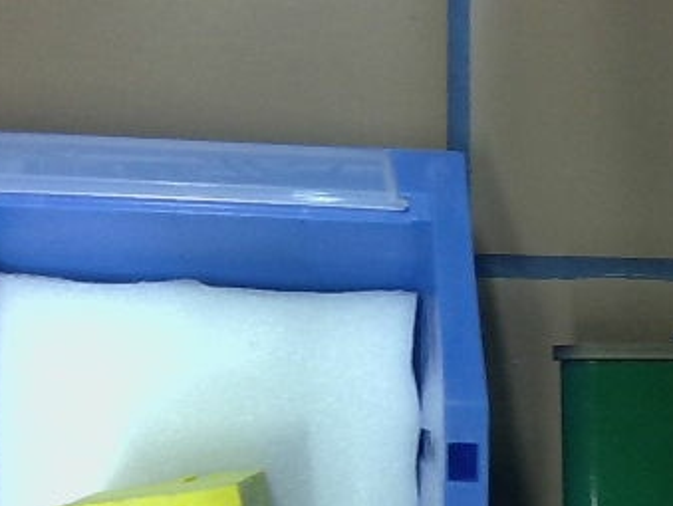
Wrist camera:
<question>In this picture, how far from the camera is the spot at pixel (177,477), in inches?</question>
<answer>13.6</answer>
<question>How far is the spot at pixel (189,336) away from the spot at pixel (4,348), in inches?</question>
<answer>2.6</answer>
<question>Does the camera see the spot at pixel (660,368) at a greater distance than the spot at pixel (189,336)?</question>
<answer>Nope</answer>
